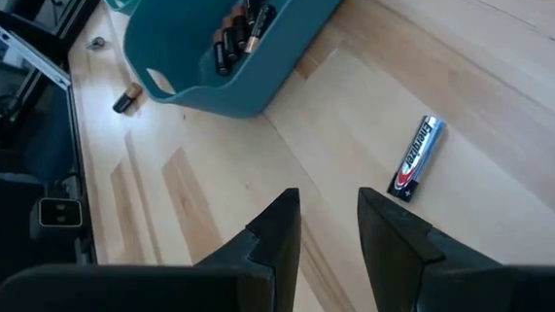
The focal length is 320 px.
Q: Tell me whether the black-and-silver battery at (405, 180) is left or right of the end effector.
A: Right
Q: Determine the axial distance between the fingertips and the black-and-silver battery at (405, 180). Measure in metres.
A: About 0.059 metres
